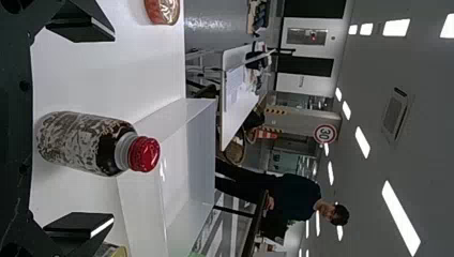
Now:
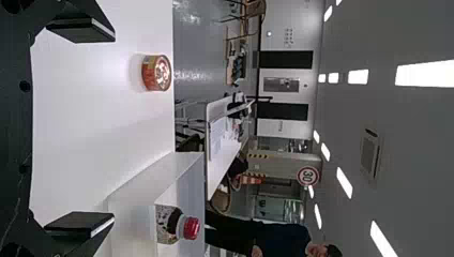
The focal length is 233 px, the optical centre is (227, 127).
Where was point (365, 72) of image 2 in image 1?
[406, 22]
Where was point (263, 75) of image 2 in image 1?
[288, 25]
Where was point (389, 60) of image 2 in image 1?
[437, 8]
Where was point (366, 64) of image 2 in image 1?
[408, 13]
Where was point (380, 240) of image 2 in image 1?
[391, 199]
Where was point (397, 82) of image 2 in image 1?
[442, 34]
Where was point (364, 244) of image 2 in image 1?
[374, 202]
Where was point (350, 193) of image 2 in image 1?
[367, 153]
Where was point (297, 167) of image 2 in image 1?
[314, 124]
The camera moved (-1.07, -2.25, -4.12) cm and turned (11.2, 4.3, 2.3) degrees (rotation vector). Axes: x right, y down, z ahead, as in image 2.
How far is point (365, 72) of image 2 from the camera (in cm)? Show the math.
Same point in image 1: (406, 22)
Lens distortion: small
With the camera's turn undone = (406, 22) rotated by (-11.2, -4.3, -2.3) degrees = (367, 71)
Shift in x = 367 - 365 = 2 px, too small to triangulate
Depth by eye ≈ 452.0 cm
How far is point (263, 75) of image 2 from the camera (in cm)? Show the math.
Same point in image 1: (288, 25)
Lens distortion: small
With the camera's turn undone = (288, 25) rotated by (-11.2, -4.3, -2.3) degrees = (263, 75)
Shift in x = 263 - 263 = 0 px, too small to triangulate
Depth by eye ≈ 773.1 cm
